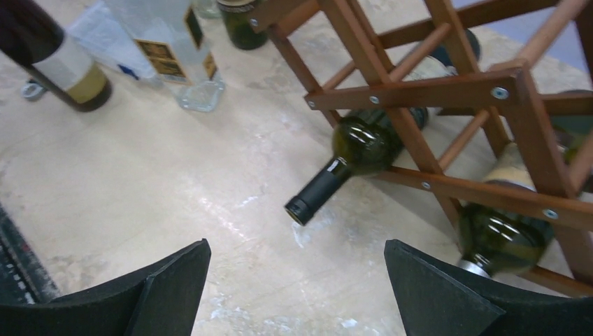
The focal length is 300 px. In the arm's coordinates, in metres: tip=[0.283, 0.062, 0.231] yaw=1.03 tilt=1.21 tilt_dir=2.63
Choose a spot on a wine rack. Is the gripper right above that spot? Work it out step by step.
Wine rack: pixel (495, 94)
Going straight down, the gripper lands at: (312, 291)
Gap right in the picture ≈ 0.117 m
Gap up in the picture ≈ 0.084 m
Picture right, in the arm's axes = (cos(yaw), sin(yaw)) = (cos(1.03), sin(1.03)) = (0.515, 0.857)
Picture up, in the arm's axes = (-sin(yaw), cos(yaw)) = (-0.857, 0.515)
Move = gap right · picture right + gap up · picture up = 0.117 · (0.515, 0.857) + 0.084 · (-0.857, 0.515) = (-0.012, 0.144) m
Target = tip + move = (0.283, 0.062) + (-0.012, 0.144) = (0.271, 0.206) m
Distance to move = √((-0.012)² + 0.144²) = 0.144 m
Lined up (within 0.02 m)? 0.144 ≥ 0.02, so no
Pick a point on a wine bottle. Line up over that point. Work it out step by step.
Wine bottle: pixel (247, 40)
Going straight down, the gripper lands at: (312, 291)
Gap right in the picture ≈ -0.094 m
Gap up in the picture ≈ 0.378 m
Picture right, in the arm's axes = (cos(yaw), sin(yaw)) = (cos(1.03), sin(1.03)) = (0.515, 0.857)
Picture up, in the arm's axes = (-sin(yaw), cos(yaw)) = (-0.857, 0.515)
Move = gap right · picture right + gap up · picture up = -0.094 · (0.515, 0.857) + 0.378 · (-0.857, 0.515) = (-0.372, 0.114) m
Target = tip + move = (0.283, 0.062) + (-0.372, 0.114) = (-0.089, 0.176) m
Distance to move = √((-0.372)² + 0.114²) = 0.389 m
Already lined up (within 0.02 m)? 0.389 ≥ 0.02, so no
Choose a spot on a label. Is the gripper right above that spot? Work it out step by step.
Label: pixel (68, 68)
Going straight down, the gripper lands at: (312, 291)
Gap right in the picture ≈ -0.324 m
Gap up in the picture ≈ 0.281 m
Picture right, in the arm's axes = (cos(yaw), sin(yaw)) = (cos(1.03), sin(1.03)) = (0.515, 0.857)
Picture up, in the arm's axes = (-sin(yaw), cos(yaw)) = (-0.857, 0.515)
Move = gap right · picture right + gap up · picture up = -0.324 · (0.515, 0.857) + 0.281 · (-0.857, 0.515) = (-0.408, -0.133) m
Target = tip + move = (0.283, 0.062) + (-0.408, -0.133) = (-0.125, -0.071) m
Distance to move = √((-0.408)² + (-0.133)²) = 0.429 m
Lined up (within 0.02 m)? 0.429 ≥ 0.02, so no
